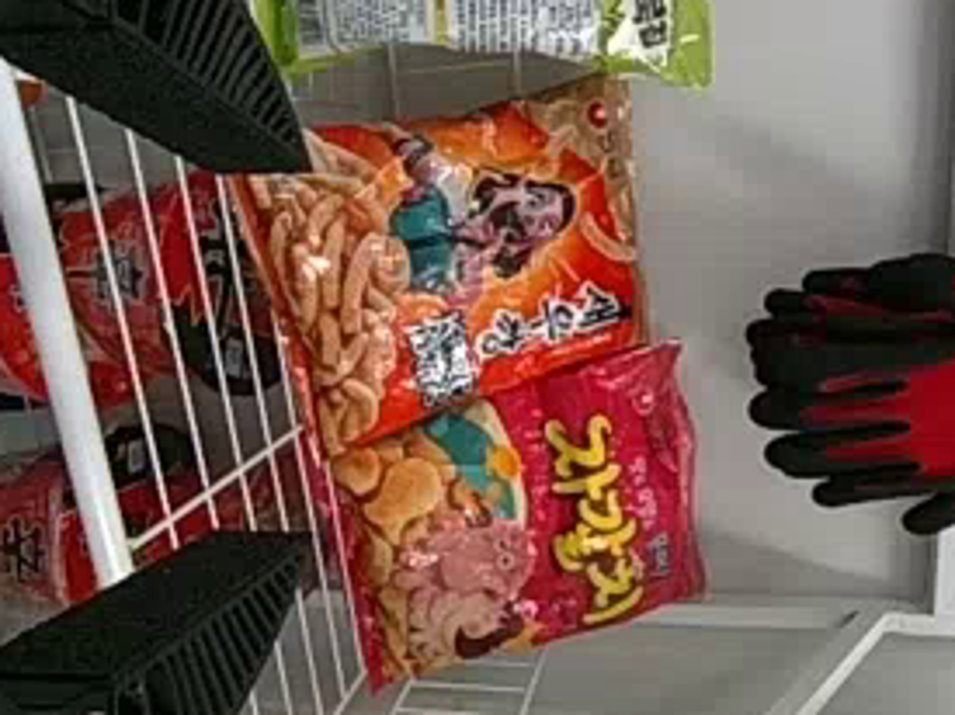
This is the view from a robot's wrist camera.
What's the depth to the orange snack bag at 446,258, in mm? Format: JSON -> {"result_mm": 381}
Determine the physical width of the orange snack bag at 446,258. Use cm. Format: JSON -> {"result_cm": 19.9}
